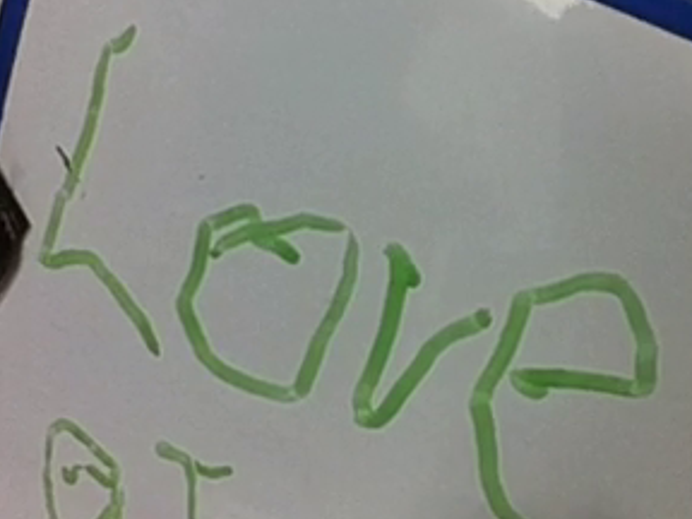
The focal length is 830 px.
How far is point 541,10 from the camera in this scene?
0.116 m

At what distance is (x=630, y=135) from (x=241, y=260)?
0.067 metres

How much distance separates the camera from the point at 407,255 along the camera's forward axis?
131mm

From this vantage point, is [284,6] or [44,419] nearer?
[284,6]

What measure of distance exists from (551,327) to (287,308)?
0.044 metres

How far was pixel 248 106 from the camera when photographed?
0.436 ft

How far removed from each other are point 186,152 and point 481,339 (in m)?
0.058

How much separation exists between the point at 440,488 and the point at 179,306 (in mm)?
56

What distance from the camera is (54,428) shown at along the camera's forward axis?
0.161 metres

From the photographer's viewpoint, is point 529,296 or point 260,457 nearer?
point 529,296

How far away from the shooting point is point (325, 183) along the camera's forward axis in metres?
0.132

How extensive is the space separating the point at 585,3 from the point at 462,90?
2.3 cm

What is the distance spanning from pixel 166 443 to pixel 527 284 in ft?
0.246

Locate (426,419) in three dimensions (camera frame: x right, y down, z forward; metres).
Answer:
(0.013, 0.027, 0.137)

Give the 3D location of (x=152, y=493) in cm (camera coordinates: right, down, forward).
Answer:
(-3.9, 4.6, 15.7)

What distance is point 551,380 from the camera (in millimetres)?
129

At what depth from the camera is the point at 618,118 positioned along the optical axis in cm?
11.6

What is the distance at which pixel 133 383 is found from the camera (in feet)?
0.500

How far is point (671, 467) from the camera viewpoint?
0.127 m

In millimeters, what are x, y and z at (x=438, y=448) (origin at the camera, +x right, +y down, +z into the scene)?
(15, 32, 137)

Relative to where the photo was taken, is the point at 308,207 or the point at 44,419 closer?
the point at 308,207
